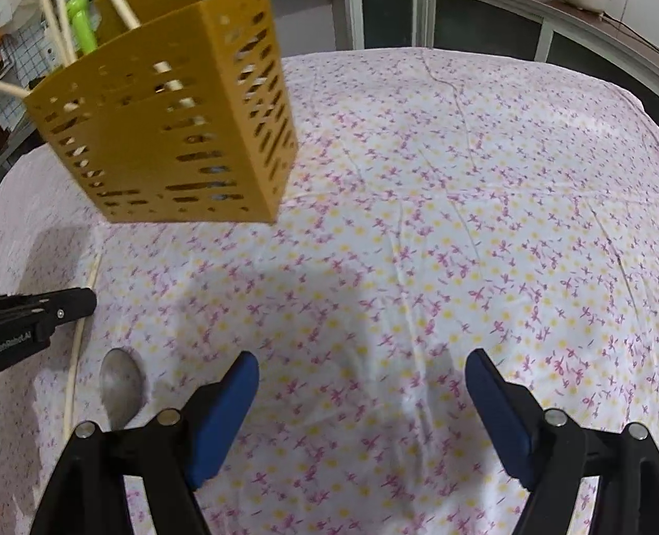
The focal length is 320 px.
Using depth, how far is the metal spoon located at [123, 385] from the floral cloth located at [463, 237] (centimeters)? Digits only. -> 20.5
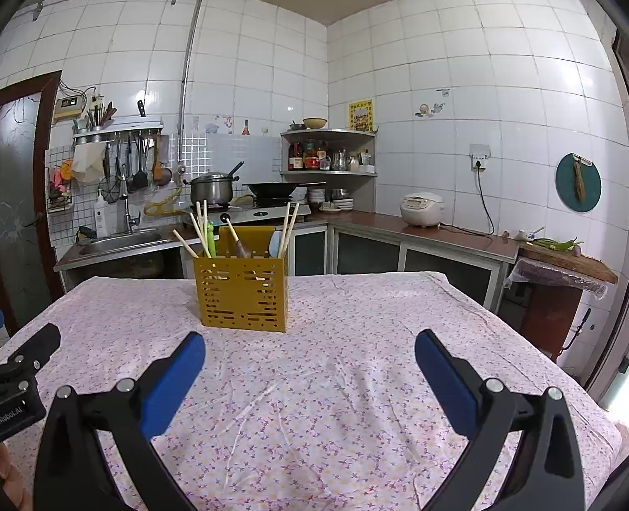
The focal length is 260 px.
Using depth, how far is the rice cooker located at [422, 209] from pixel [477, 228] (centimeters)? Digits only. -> 46.6
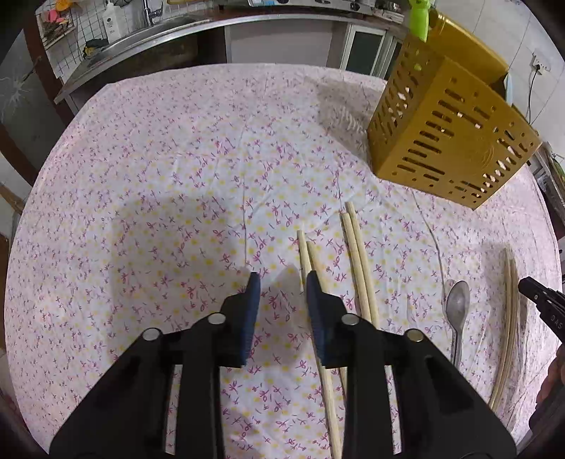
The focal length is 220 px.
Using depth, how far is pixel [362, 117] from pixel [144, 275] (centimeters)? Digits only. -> 26.9
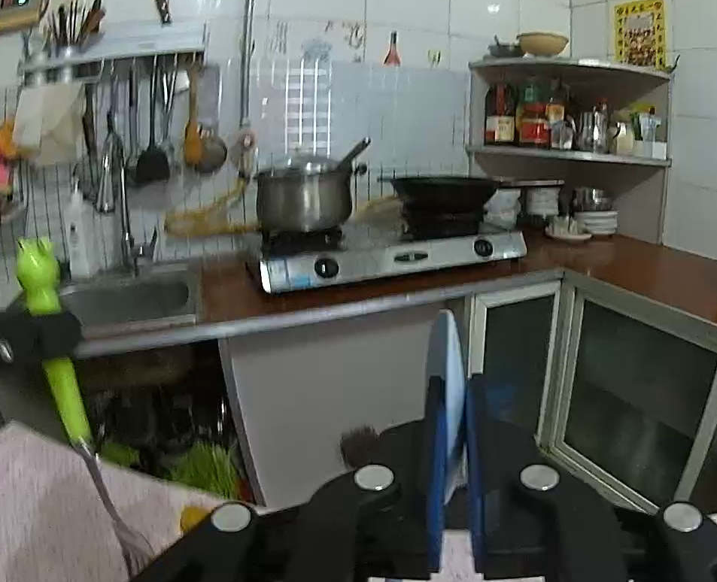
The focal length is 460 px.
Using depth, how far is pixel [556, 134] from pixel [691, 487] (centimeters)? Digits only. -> 120.0
